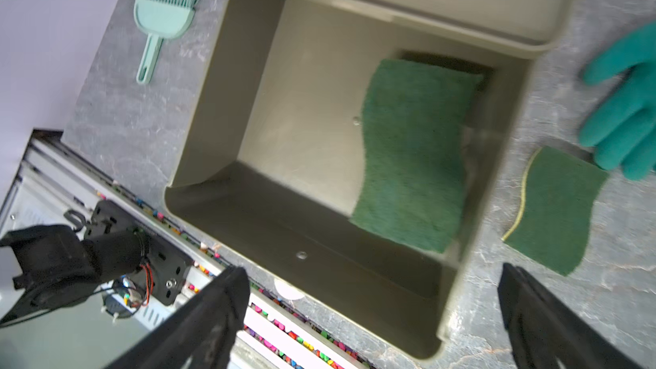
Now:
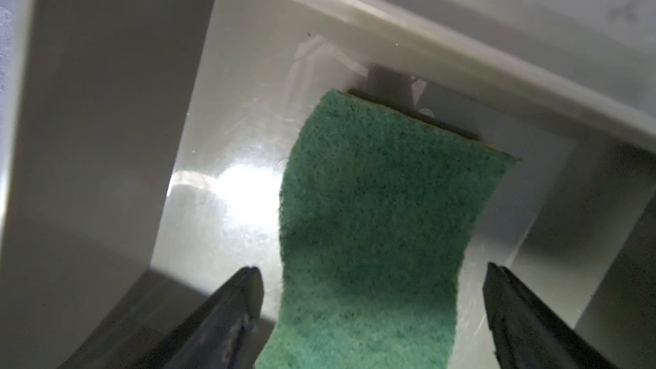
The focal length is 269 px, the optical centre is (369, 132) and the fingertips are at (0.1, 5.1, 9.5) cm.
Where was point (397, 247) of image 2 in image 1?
[422, 130]
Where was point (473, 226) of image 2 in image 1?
[460, 111]
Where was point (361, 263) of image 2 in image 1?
[404, 141]
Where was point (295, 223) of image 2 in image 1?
[368, 125]
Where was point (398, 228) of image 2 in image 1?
[421, 119]
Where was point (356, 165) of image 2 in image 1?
[397, 89]
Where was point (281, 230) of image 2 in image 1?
[362, 129]
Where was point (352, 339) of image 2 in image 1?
[403, 189]
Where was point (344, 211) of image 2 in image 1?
[392, 114]
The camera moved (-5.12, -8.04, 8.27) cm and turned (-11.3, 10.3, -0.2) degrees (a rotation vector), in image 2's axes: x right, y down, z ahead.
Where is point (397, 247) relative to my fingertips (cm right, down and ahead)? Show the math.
Match in image 1: (422, 130)
Lens distortion: small
Corrected for the turn = (422, 130) rotated by (11.3, -10.3, 0.2) degrees = (374, 77)
Disparity in y = 77 - 247 = -170 px
Pixels from centre = 77 - 132 = -55 px
Depth = (focal length · move down - pixels from centre · move ahead) / disparity = (269 · (-8.04) - (-55) · 8.27) / (-170) = (-2162.76 - (-454.85)) / (-170) = -1707.91 / (-170) = 10.0 cm
Right of the camera ≈ 1.0 cm
Down from the camera ≈ 4.0 cm
Offset = (right, down, depth) - fingertips = (1.0, 4.0, 10.0) - (0.1, 5.1, 9.5) = (0.9, -1.1, 0.5) cm
Would the fingertips close on that exact spot? maybe
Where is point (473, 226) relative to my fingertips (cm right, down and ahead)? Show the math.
Match in image 1: (460, 111)
Lens distortion: small
Corrected for the turn = (460, 111) rotated by (11.3, -10.3, 0.2) degrees = (411, 58)
Disparity in y = 58 - 226 = -168 px
Pixels from centre = 58 - 132 = -74 px
Depth = (focal length · move down - pixels from centre · move ahead) / disparity = (269 · (-8.04) - (-74) · 8.27) / (-168) = (-2162.76 - (-611.98)) / (-168) = -1550.78 / (-168) = 9.2 cm
Right of the camera ≈ 3.6 cm
Down from the camera ≈ 3.0 cm
Offset = (right, down, depth) - fingertips = (3.6, 3.0, 9.2) - (0.1, 5.1, 9.5) = (3.5, -2.1, -0.3) cm
Would the fingertips close on that exact spot? no
